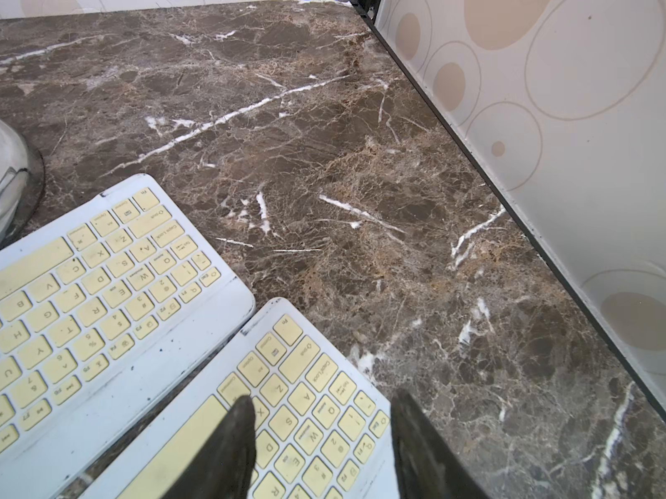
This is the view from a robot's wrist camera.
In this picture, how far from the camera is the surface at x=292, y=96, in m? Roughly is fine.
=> 0.31 meters, roughly.
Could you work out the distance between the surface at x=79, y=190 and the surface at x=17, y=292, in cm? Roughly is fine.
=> About 8 centimeters, straight-line.
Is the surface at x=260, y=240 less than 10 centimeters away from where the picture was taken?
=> no
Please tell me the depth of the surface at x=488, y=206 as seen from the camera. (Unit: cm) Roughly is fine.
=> 29 centimeters.
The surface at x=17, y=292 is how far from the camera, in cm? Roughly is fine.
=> Somewhere near 18 centimeters.
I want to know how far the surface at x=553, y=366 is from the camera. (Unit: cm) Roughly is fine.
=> About 23 centimeters.
